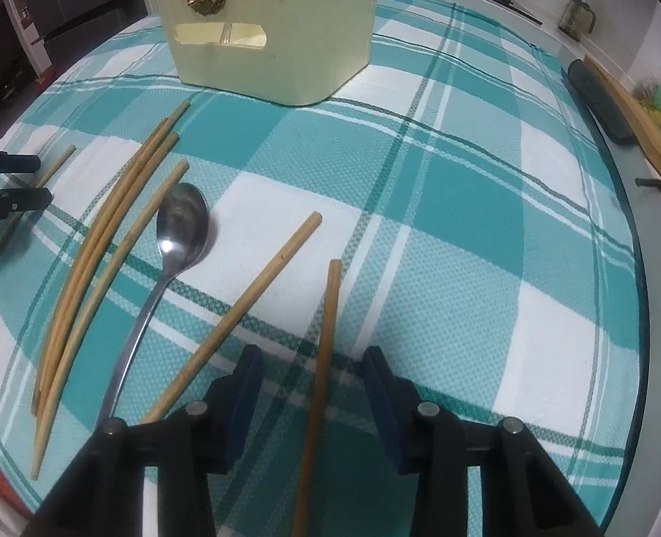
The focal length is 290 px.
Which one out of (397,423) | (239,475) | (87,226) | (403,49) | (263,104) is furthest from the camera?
(403,49)

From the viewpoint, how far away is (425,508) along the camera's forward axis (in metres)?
0.044

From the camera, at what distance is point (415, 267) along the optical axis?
0.142m

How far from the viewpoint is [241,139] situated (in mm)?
174

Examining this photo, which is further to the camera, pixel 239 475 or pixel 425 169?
pixel 425 169

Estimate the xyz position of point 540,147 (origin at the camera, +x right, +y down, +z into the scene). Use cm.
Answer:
(19.1, -10.9, 19.7)

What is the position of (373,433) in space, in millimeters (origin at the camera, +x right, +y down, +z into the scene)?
(19, 70, 110)

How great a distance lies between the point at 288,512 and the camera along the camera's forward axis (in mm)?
92

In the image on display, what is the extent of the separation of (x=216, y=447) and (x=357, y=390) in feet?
0.226

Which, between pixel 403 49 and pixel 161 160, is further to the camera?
pixel 403 49

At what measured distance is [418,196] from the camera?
0.161 m

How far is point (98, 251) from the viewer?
0.432 feet

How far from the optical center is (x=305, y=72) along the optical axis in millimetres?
164

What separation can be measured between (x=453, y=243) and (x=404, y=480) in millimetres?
121

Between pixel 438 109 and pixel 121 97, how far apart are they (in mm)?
303

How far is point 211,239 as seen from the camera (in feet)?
0.469

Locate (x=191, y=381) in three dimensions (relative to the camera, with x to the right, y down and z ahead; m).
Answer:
(-0.061, 0.050, 0.113)

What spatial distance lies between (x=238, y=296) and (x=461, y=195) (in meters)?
0.141

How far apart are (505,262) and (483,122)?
133mm

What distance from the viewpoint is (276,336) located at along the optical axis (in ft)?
0.411

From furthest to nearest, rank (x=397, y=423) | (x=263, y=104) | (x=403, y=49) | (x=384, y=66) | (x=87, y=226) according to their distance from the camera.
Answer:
(x=403, y=49) → (x=384, y=66) → (x=263, y=104) → (x=87, y=226) → (x=397, y=423)

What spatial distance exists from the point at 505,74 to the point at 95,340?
46.9 centimetres

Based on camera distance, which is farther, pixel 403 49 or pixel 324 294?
pixel 403 49
